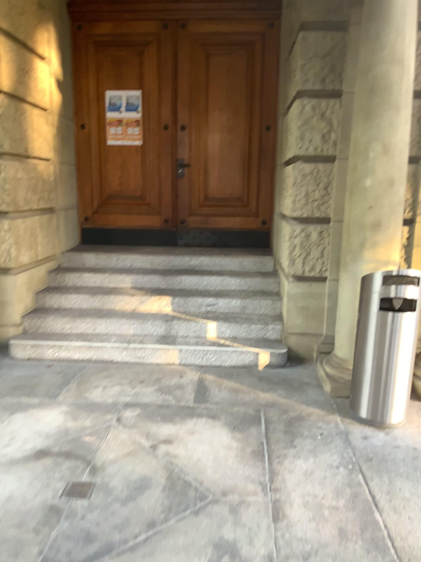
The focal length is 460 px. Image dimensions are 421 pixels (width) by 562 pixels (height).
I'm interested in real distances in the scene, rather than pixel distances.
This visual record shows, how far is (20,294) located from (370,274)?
3.16 meters

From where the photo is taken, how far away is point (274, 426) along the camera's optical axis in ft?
9.86

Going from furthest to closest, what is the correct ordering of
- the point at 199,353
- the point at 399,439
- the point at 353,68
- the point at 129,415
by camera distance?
the point at 199,353 > the point at 353,68 > the point at 129,415 > the point at 399,439

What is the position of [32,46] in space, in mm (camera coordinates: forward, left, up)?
(4402, 1678, 2169)

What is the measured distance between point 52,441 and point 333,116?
10.0ft

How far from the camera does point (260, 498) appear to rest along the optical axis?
2301 millimetres

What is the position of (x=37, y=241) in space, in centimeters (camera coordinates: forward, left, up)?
(460, 171, 33)

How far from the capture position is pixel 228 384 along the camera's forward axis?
359 cm

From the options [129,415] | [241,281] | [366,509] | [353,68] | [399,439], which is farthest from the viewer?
[241,281]

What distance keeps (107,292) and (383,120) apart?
2955 millimetres

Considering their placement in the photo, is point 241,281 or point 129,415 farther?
point 241,281

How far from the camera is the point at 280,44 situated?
4.78m

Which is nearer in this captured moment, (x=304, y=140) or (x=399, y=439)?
(x=399, y=439)

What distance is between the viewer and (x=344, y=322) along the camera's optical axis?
3547 millimetres

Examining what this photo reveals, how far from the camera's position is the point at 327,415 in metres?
3.15

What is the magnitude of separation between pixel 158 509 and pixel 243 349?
202cm

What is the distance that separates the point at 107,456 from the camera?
2629mm

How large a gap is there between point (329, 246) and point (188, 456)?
2022mm

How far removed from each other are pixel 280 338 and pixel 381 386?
52.9 inches

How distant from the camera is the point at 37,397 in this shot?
3328 mm

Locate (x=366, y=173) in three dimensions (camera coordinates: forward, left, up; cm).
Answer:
(333, -113, 73)

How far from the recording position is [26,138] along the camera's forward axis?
4316 mm

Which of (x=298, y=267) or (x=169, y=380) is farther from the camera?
(x=298, y=267)
